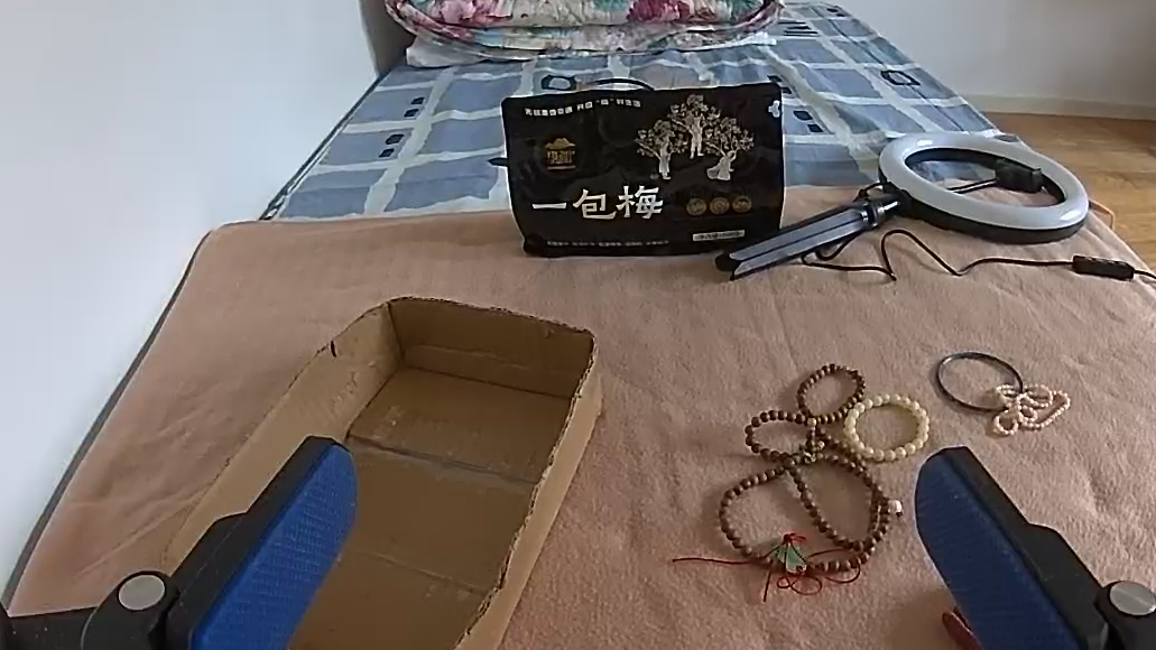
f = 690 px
Q: Does the black snack bag located at x=611, y=170 have a width above 300 mm? Return a boolean.
A: False
Q: Against the black snack bag located at x=611, y=170, is the brown cardboard box located at x=461, y=414 down or up in the picture?
A: Down
